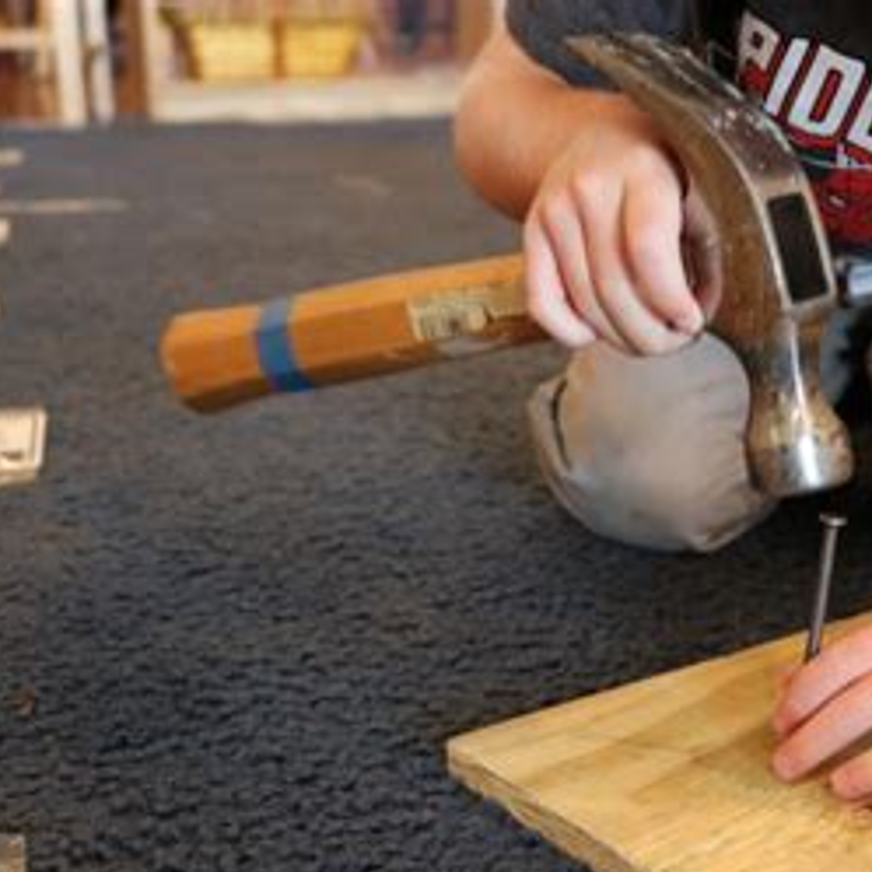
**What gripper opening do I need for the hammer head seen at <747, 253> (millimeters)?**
32

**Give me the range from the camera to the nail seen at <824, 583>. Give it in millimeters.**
781

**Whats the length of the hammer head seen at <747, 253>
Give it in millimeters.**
132

